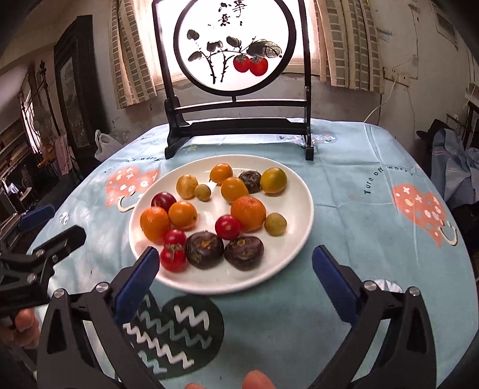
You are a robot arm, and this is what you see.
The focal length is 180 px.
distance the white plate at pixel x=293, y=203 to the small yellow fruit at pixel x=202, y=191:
13.8 cm
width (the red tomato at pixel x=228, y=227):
3.0 cm
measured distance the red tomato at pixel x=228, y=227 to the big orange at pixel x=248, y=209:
3.4 cm
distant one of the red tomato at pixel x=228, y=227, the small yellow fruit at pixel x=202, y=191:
the small yellow fruit
